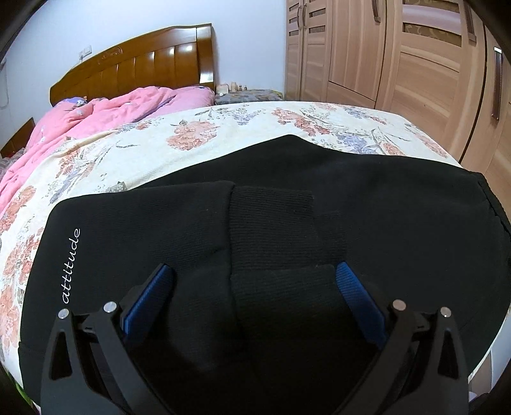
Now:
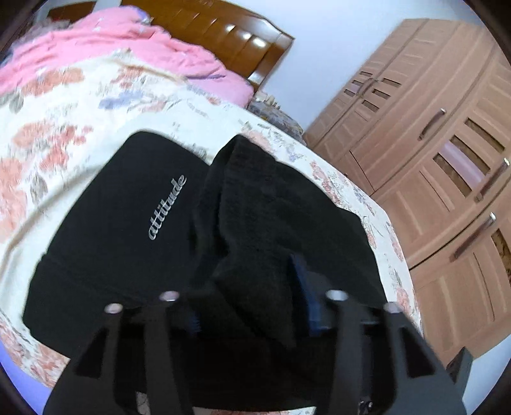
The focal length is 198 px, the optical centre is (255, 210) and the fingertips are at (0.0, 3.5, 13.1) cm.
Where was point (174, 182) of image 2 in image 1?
[70, 239]
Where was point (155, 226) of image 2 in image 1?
[66, 290]
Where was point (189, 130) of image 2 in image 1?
[115, 170]
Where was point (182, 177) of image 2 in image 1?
[76, 230]
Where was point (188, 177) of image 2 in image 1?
[82, 227]
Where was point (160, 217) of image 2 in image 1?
[68, 278]
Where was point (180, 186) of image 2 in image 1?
[76, 240]
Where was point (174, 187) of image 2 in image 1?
[72, 244]
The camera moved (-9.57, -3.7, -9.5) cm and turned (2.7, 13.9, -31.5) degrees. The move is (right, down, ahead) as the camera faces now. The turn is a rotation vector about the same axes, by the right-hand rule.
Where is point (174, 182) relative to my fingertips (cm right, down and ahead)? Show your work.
In image 1: (70, 239)
Lens distortion: too large to triangulate
Estimated depth ~ 16.8 cm
Right of the camera ~ -7.3 cm
Down from the camera ~ -2.6 cm
From the fingertips = (right, down, depth) - fingertips = (-7.3, -2.6, 16.8) - (0.0, 3.5, 13.1) = (-7.3, -6.1, 3.7) cm
Would the fingertips close on that exact spot? no
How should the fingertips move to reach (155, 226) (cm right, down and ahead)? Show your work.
In image 1: (66, 290)
Lens distortion: too large to triangulate
Estimated depth ~ 14.2 cm
Right of the camera ~ -7.9 cm
Down from the camera ~ 1.3 cm
From the fingertips = (right, down, depth) - fingertips = (-7.9, 1.3, 14.2) - (0.0, 3.5, 13.1) = (-7.9, -2.2, 1.1) cm
Would the fingertips close on that exact spot? no
